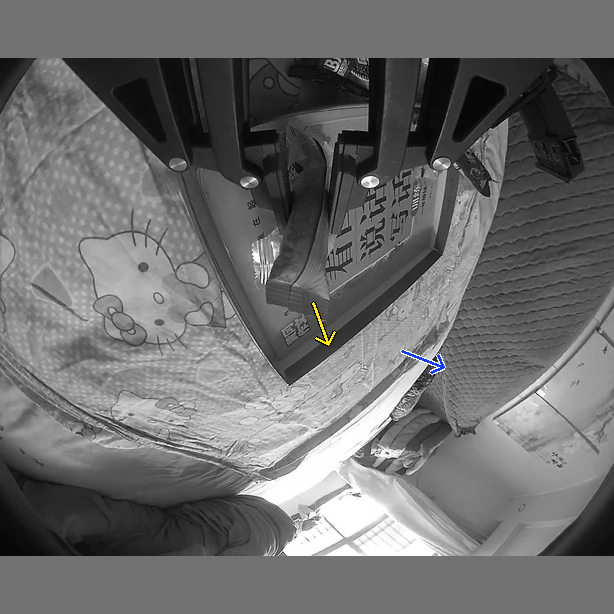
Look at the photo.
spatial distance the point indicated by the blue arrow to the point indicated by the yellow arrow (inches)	46.0
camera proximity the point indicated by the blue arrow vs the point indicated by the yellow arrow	point indicated by the yellow arrow
